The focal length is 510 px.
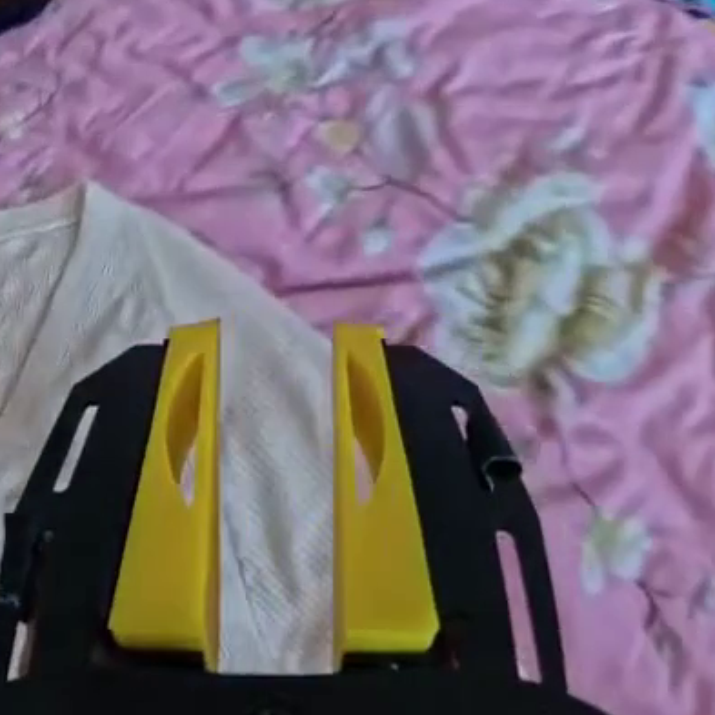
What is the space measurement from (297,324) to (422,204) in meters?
0.128

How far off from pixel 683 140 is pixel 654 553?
318mm

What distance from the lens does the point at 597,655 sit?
0.268 m

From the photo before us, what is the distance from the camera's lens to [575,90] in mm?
372

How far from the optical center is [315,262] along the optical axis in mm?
338

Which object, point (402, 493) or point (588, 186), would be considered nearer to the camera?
point (402, 493)

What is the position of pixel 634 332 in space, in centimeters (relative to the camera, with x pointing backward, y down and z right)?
(-32.6, -1.5, 19.0)

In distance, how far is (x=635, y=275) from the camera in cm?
33.8

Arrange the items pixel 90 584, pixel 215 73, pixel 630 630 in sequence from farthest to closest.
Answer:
pixel 215 73 → pixel 630 630 → pixel 90 584

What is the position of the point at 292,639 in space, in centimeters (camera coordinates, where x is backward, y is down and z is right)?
(-24.1, 14.6, -3.0)

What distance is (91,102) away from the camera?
35.9cm

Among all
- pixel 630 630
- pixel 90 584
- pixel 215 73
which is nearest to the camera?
pixel 90 584

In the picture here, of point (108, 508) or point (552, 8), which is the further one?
point (552, 8)

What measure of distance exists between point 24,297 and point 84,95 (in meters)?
0.192

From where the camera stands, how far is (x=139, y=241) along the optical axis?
0.329 metres

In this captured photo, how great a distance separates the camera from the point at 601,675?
0.870ft

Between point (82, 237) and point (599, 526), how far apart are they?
39.8cm

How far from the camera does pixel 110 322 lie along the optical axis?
0.313m

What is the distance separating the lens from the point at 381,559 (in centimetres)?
7.0

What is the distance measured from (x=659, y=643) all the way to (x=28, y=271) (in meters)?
0.501

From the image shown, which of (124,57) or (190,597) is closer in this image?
(190,597)

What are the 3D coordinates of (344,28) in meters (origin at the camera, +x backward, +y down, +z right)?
(-0.384, -0.281, -0.002)
